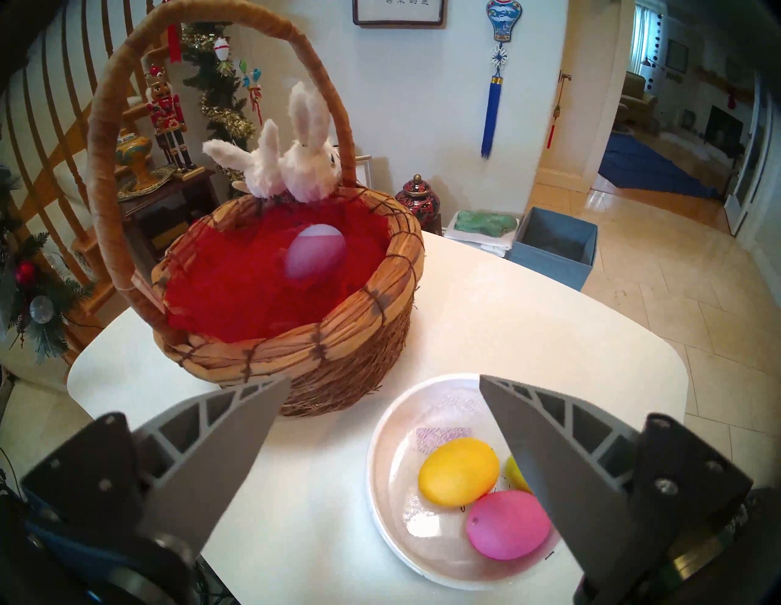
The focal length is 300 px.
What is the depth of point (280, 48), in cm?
108.7
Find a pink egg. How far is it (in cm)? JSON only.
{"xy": [508, 524], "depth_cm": 15.0}
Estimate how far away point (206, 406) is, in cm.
7.3
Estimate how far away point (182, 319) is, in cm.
17.2
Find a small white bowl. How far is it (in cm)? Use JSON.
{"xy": [424, 532], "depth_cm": 18.3}
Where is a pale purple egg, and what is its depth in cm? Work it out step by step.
Position in the image: (315, 251)
Endpoints: (287, 253), (345, 247)
Size in pixels = sqrt((345 - 287)^2 + (253 - 247)^2) = 58 px
Physical size ≈ 4.2 cm
Distance = focal length * physical size / size in pixels = 300 * 4.2 / 58 = 21.7 cm
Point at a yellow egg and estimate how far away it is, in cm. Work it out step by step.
Position in the image: (459, 471)
Endpoints: (424, 496), (491, 449)
Size in pixels = sqrt((491 - 424)^2 + (496 - 449)^2) = 82 px
Physical size ≈ 5.3 cm
Distance = focal length * physical size / size in pixels = 300 * 5.3 / 82 = 19.4 cm
